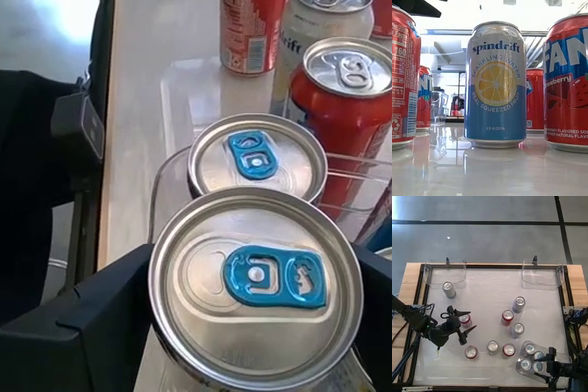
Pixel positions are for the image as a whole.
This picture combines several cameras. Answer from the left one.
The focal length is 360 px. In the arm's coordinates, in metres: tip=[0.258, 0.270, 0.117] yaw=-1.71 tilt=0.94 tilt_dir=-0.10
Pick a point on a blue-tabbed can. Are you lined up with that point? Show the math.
Blue-tabbed can: at (255, 277)
Going straight down, the gripper lands at: (251, 255)
Gap right in the picture ≈ 0.000 m
Gap up in the picture ≈ -0.014 m
Picture right, in the arm's axes = (cos(yaw), sin(yaw)) = (cos(-1.71), sin(-1.71)) = (-0.139, -0.990)
Picture up, in the arm's axes = (-sin(yaw), cos(yaw)) = (0.990, -0.139)
Move = gap right × picture right + gap up × picture up = 0.000 × (-0.139, -0.990) + (-0.014) × (0.990, -0.139) = (-0.014, 0.002) m
Target = tip + move = (0.258, 0.270) + (-0.014, 0.002) = (0.244, 0.272) m
Distance to move = √((-0.014)² + 0.002²) = 0.014 m
Lined up (within 0.02 m)? 0.014 < 0.02, so yes
